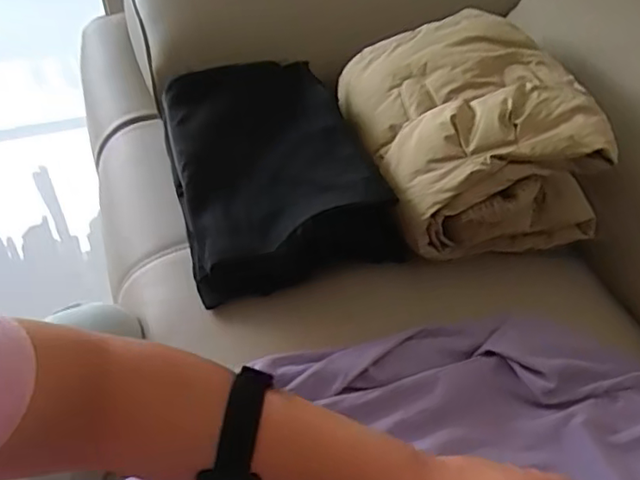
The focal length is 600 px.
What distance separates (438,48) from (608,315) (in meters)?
0.367

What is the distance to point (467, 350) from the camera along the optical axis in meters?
0.563

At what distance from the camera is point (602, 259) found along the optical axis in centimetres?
68.0

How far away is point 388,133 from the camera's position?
66.7 centimetres

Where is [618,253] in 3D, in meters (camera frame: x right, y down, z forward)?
(0.337, 0.015, 0.674)

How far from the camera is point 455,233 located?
61.5 cm

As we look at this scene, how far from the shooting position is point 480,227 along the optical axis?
0.614 m

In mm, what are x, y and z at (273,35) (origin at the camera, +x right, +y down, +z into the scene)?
(-92, -405, 1185)

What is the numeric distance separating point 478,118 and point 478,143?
0.030 m

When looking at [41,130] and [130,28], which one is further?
[41,130]

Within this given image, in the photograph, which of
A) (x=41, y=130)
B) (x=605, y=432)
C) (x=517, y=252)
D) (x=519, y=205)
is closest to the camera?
(x=605, y=432)

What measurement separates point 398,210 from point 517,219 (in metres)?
0.126

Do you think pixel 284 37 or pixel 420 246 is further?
pixel 284 37

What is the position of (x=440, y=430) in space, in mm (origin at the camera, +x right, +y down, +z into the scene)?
(103, 163, 511)

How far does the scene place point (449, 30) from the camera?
0.718 metres

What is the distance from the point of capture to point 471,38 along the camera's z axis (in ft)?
2.293

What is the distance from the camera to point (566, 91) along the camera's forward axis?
63.3 cm

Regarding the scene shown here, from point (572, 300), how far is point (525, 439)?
230mm

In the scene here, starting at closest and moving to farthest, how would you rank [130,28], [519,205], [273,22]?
[519,205] < [130,28] < [273,22]

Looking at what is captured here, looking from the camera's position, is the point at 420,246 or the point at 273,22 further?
the point at 273,22

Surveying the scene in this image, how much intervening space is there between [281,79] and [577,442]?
474 millimetres

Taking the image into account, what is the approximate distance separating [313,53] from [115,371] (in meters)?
1.005

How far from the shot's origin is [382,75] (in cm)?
71.4
